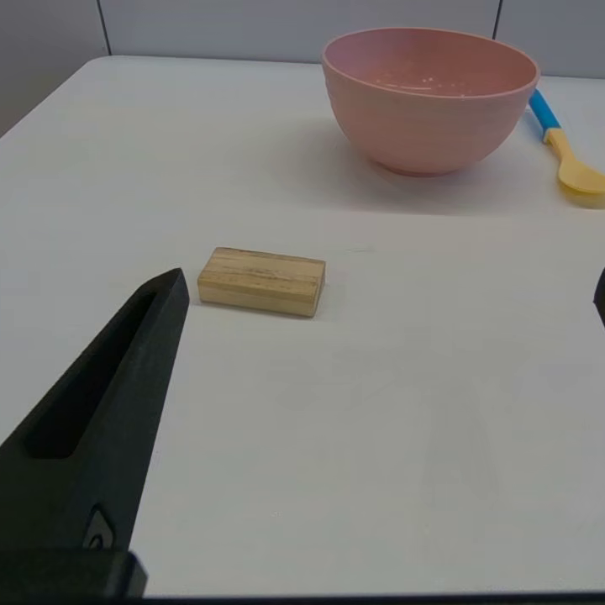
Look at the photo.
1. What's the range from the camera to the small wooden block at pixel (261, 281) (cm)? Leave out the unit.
27.3
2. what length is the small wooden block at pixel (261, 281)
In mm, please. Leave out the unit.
63
